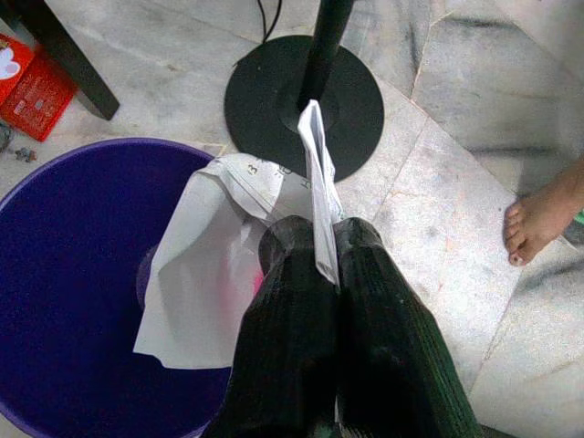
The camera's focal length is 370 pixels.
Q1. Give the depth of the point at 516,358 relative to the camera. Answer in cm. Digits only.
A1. 67.4

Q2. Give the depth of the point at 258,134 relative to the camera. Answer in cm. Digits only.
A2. 65.1

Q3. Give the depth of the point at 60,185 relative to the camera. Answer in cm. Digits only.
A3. 33.8

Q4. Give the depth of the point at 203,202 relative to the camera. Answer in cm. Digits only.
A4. 11.8

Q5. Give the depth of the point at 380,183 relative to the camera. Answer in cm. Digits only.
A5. 68.2

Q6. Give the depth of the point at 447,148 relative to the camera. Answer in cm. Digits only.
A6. 71.2

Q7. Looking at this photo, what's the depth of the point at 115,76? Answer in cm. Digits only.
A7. 65.3

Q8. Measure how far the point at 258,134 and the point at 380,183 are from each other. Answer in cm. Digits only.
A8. 23.9

